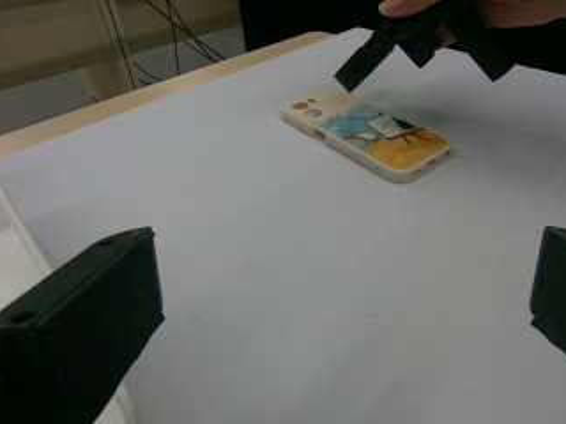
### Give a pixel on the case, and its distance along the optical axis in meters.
[368, 135], 0.357 m

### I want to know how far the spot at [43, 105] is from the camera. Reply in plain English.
Measured from the camera, the spot at [43, 105] is 2.079 m away.

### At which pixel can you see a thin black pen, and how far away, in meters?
I can't see the thin black pen here.

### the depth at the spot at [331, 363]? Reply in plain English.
The scene depth at the spot at [331, 363] is 0.199 m.

